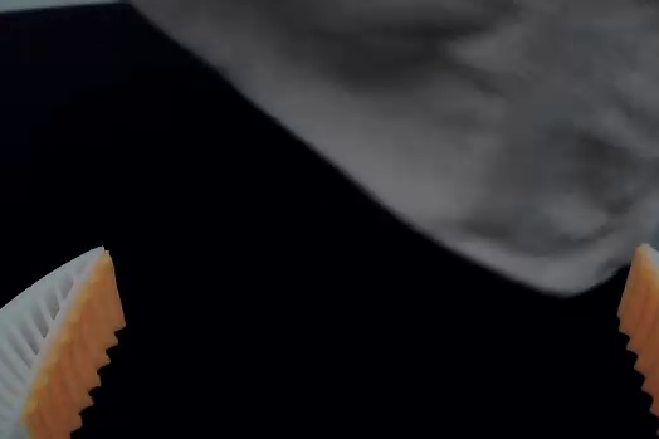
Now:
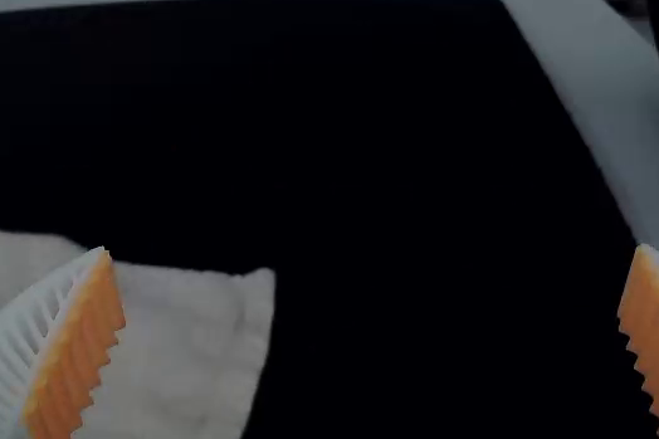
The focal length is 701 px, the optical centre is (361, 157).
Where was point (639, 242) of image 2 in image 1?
[641, 242]
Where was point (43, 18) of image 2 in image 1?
[43, 18]
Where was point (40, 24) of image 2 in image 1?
[40, 24]
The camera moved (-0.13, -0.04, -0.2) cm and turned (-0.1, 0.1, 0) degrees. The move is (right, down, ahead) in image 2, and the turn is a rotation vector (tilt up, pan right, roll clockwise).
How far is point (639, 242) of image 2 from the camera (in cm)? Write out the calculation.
Same point in image 1: (641, 242)
Lens distortion: too large to triangulate
Depth ≈ 44.4 cm
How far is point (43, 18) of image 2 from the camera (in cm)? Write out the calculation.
Same point in image 1: (43, 18)
Lens distortion: too large to triangulate
Depth ≈ 80.3 cm
